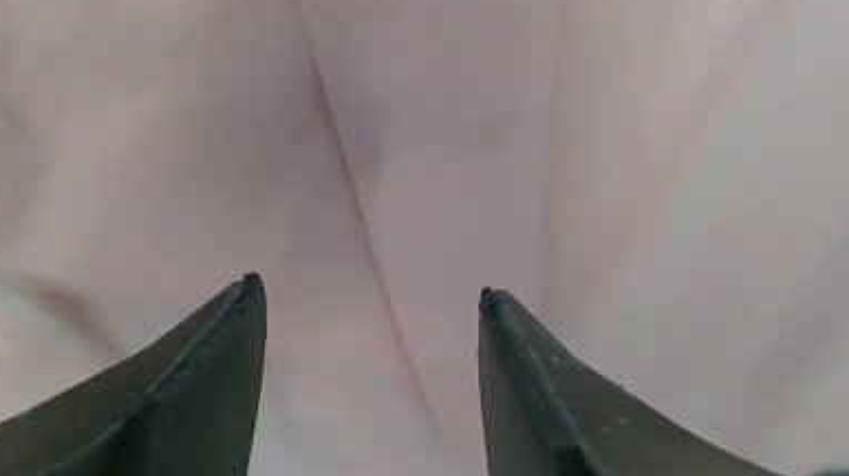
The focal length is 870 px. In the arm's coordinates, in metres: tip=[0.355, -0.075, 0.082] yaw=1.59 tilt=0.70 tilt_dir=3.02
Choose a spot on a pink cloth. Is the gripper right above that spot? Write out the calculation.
Pink cloth: pixel (656, 1)
Going straight down, the gripper lands at: (349, 218)
Error right in the image ≈ 0.078 m
Error up in the image ≈ 0.056 m
Image right, in the arm's axes = (cos(yaw), sin(yaw)) = (cos(1.59), sin(1.59)) = (-0.019, 1.000)
Image up, in the arm's axes = (-sin(yaw), cos(yaw)) = (-1.000, -0.019)
Move = error right × image right + error up × image up = 0.078 × (-0.019, 1.000) + 0.056 × (-1.000, -0.019) = (-0.057, 0.077) m
Target = tip + move = (0.355, -0.075) + (-0.057, 0.077) = (0.298, 0.002) m
Length of the move = √((-0.057)² + 0.077²) = 0.096 m
Lined up (within 0.02 m)? 0.096 ≥ 0.02, so no
